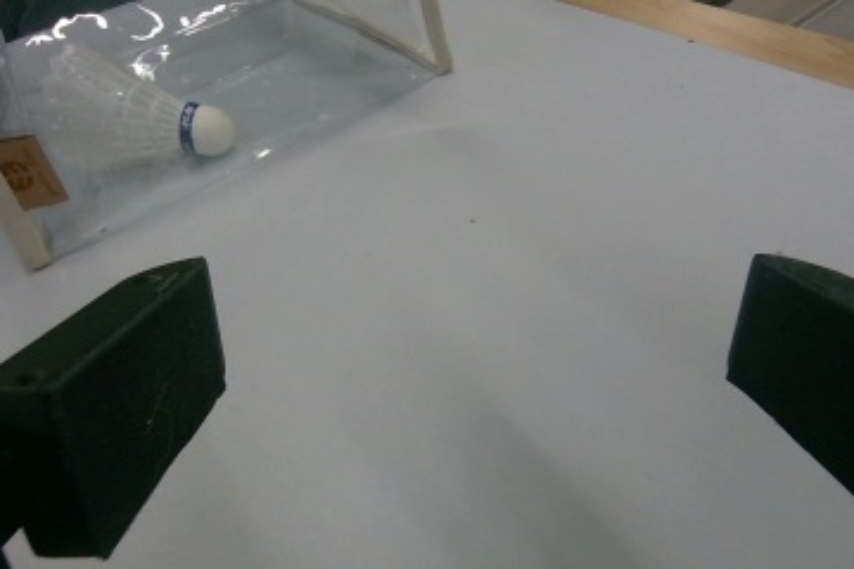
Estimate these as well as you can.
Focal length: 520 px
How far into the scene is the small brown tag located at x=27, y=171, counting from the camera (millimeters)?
215 millimeters
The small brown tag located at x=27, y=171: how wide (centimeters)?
1.8 centimeters
